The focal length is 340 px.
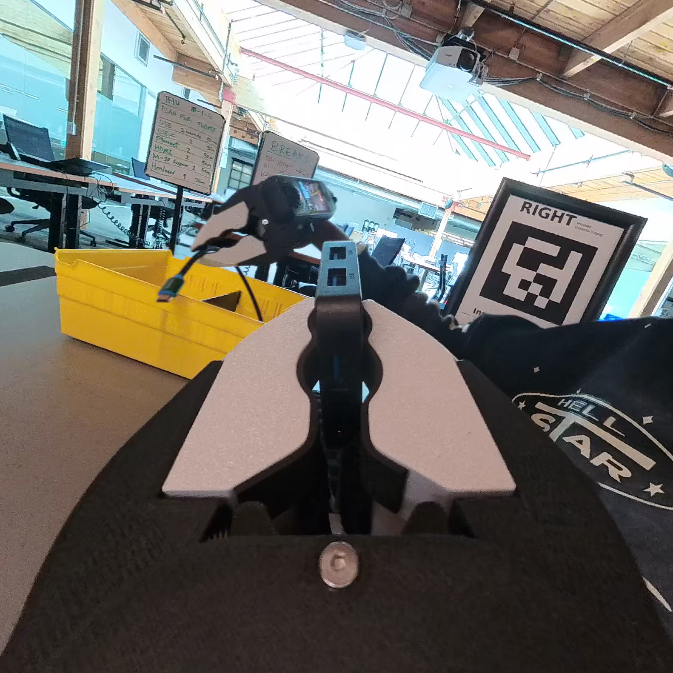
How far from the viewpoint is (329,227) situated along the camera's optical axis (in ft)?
1.47

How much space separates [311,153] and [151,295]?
4.292ft

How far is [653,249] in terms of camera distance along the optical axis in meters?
4.69

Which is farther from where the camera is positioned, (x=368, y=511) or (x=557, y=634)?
(x=368, y=511)

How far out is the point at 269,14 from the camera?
13.859ft

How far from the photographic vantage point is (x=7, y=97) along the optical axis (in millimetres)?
4159

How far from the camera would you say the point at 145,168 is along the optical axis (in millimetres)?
1371

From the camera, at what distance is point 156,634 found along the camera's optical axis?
0.04 meters

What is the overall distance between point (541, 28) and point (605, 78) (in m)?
1.30

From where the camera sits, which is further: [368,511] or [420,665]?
[368,511]

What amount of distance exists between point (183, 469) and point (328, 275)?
6.9cm

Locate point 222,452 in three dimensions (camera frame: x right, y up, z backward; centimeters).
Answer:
(-2.3, -2.4, -7.1)

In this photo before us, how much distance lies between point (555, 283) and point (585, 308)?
2.53 inches

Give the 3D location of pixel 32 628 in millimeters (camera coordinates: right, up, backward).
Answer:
(-41, -40, -48)

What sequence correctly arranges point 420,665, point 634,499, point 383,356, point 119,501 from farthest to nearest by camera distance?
point 634,499 > point 383,356 > point 119,501 > point 420,665

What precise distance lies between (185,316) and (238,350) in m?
0.32

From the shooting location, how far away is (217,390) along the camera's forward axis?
3.37 inches

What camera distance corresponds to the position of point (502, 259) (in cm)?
62.5

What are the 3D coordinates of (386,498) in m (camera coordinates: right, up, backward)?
(0.011, -0.035, -0.074)

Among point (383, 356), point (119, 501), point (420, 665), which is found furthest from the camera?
point (383, 356)

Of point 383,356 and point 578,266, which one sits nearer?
point 383,356

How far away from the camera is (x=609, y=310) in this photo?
4.75 m
